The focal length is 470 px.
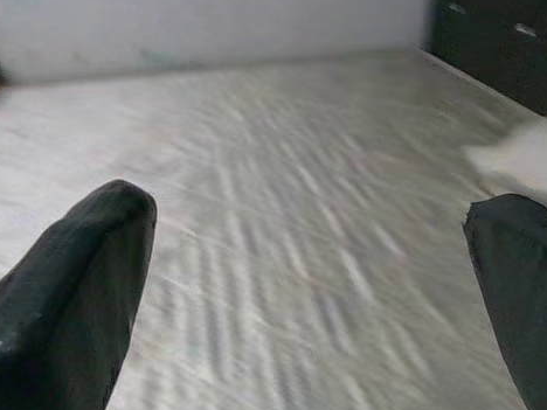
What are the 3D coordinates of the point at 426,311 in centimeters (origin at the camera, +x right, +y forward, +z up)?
(18.8, 59.1, -13.1)

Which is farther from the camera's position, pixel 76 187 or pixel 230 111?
pixel 230 111

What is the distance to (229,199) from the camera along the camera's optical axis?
2.616ft

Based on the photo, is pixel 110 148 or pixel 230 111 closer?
pixel 110 148

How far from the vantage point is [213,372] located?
0.525 meters

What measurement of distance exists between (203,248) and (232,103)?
0.533 metres

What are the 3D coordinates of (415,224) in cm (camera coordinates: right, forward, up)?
(21.9, 73.4, -3.0)

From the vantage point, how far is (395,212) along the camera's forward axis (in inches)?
30.05

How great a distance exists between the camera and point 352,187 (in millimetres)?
823

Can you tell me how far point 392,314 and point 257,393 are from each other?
0.628 ft

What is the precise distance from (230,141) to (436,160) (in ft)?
1.325

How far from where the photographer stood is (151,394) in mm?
505

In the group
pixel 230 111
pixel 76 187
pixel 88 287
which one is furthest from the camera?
pixel 230 111

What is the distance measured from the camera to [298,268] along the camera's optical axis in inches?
25.85

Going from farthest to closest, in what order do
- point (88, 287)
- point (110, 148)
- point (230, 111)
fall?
point (230, 111) > point (110, 148) > point (88, 287)

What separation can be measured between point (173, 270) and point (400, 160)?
0.479 m

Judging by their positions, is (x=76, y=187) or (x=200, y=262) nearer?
(x=200, y=262)

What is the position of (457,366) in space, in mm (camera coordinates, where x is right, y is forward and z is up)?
(201, 525, -176)

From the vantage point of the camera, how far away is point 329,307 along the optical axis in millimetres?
598

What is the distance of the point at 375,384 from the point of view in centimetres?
50.7

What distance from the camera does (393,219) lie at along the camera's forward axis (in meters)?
0.746

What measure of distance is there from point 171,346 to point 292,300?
0.157 m

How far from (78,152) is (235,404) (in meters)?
0.651
